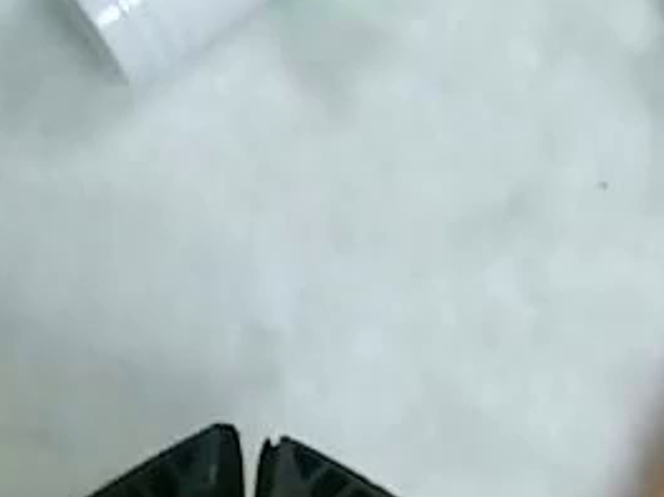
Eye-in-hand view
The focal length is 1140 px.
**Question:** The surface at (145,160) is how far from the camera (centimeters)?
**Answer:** About 15.5 cm

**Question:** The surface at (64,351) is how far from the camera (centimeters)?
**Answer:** About 15.3 cm

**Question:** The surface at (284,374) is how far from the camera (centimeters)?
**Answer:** About 15.5 cm

